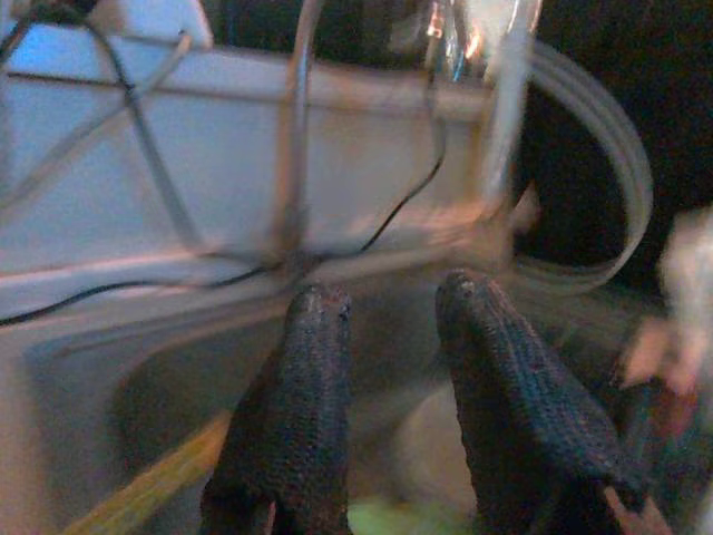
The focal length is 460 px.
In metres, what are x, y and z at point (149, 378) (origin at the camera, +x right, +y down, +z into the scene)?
(-0.170, 0.089, 0.363)

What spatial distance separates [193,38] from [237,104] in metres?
0.09

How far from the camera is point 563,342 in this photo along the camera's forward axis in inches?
20.71

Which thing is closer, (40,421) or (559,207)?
(40,421)

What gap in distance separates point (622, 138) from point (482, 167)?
0.20 m

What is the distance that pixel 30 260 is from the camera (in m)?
0.39

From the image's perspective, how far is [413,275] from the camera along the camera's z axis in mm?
581

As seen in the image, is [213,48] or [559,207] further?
[559,207]

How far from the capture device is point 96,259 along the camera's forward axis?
42.6 cm

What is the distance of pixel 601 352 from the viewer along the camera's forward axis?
49.5 centimetres

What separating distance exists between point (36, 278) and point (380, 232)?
1.337 feet

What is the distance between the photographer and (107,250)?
1.408 ft

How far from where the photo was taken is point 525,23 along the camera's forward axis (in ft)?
1.86

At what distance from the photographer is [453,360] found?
0.09 meters

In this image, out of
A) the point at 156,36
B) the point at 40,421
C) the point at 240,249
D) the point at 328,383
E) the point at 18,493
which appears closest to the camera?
the point at 328,383

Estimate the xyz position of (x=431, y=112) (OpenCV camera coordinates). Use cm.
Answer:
(10.5, -22.6, 64.6)

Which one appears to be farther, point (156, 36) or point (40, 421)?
point (156, 36)

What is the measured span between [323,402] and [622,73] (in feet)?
1.89

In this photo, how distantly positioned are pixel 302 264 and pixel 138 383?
196mm

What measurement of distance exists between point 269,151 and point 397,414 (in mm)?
356

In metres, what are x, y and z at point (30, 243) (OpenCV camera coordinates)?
(-0.283, -0.022, 0.385)

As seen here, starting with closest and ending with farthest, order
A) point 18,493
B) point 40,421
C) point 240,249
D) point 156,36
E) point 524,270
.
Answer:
1. point 18,493
2. point 40,421
3. point 156,36
4. point 240,249
5. point 524,270

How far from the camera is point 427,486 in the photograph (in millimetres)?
456
